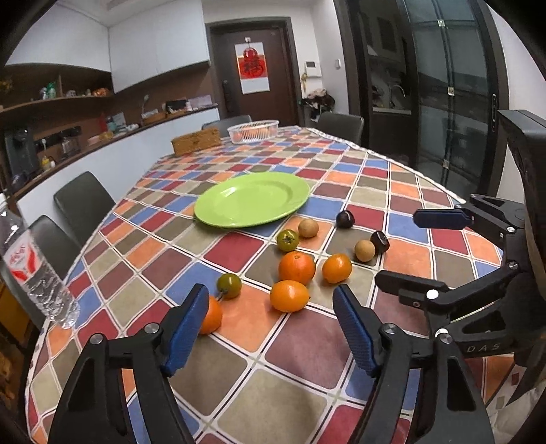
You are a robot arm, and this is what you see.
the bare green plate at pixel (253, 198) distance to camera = 0.404 metres
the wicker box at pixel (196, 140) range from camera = 0.942 metres
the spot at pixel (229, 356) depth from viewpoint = 0.165 metres
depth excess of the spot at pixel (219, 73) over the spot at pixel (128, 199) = 1.285 metres
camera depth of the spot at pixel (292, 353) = 0.162 metres
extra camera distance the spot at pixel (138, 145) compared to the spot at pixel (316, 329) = 1.487 metres
